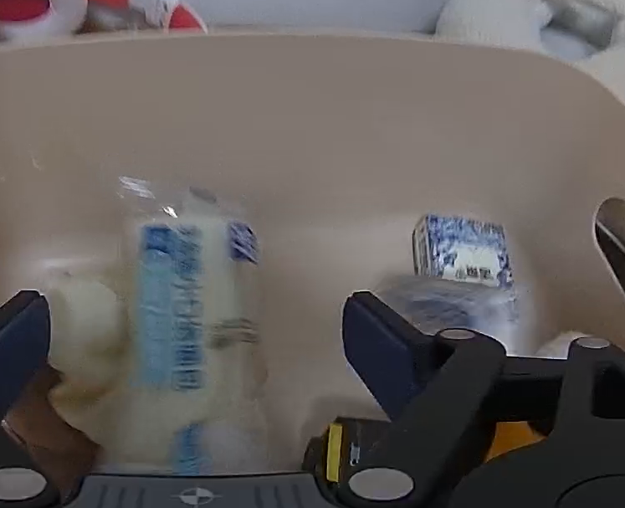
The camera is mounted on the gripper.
Looking at this photo, what's the depth of the spot at (388, 48) in inches? Just the number. Answer: 9.5
Is the spot at (391, 54) more remote from the camera than the spot at (545, 397)? Answer yes or no. Answer: Yes
Less than 7 inches from the camera: is that where the spot at (460, 242) is? Answer yes or no. Answer: No
Need the closer of the spot at (58, 168) and the spot at (561, 16) to the camera. Answer: spot at (58, 168)
What's the straight distance from the spot at (545, 397) over to the spot at (391, 54) in inches? Just the number. Answer: 7.1
How far away from the viewer does the spot at (130, 193) sit in inches? Just the number. Answer: 10.2
Distance between the spot at (388, 48) and the spot at (460, 242) please
Measure in inches. Just the number. Answer: 4.4
